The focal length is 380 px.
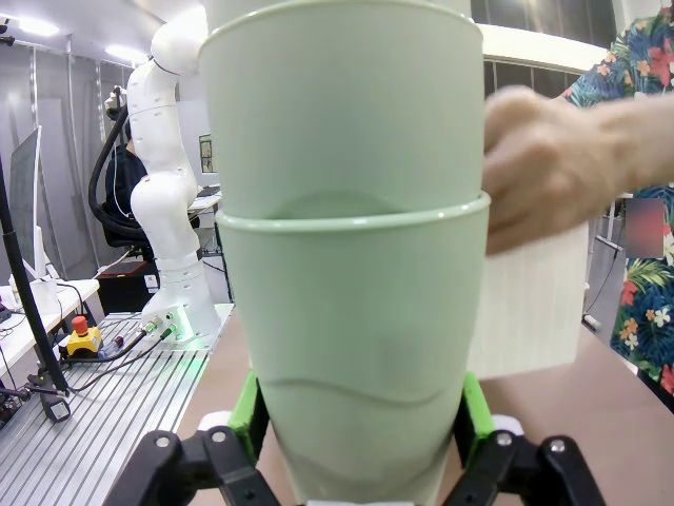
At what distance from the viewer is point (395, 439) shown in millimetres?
93

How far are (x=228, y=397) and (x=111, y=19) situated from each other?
403.7 cm

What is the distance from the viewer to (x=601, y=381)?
394 millimetres

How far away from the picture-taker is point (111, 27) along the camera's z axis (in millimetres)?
2851

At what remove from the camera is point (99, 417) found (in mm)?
590

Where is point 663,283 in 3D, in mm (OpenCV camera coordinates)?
(496, 24, 419)

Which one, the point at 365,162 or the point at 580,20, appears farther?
the point at 580,20

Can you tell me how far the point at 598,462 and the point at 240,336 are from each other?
538 millimetres

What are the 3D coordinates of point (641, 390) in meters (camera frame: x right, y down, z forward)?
(0.395, 0.160, 0.356)

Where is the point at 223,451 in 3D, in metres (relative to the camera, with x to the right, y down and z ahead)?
(-0.029, 0.047, 0.085)

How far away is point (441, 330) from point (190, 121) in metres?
5.893

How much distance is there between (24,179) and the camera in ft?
2.337

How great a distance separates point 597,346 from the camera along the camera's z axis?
1.530 ft

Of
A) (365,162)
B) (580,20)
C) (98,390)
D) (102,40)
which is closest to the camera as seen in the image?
(365,162)

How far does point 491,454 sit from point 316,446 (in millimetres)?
48

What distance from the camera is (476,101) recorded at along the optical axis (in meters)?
0.073

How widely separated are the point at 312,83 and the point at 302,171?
0.054ft

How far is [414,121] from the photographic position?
0.066 meters

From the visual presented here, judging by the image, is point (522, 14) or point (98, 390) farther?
point (522, 14)

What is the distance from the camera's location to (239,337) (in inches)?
23.65

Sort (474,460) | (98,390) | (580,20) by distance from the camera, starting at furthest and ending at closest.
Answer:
(580,20) > (98,390) > (474,460)

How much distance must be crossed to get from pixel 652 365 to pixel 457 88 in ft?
2.135

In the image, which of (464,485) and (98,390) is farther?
(98,390)
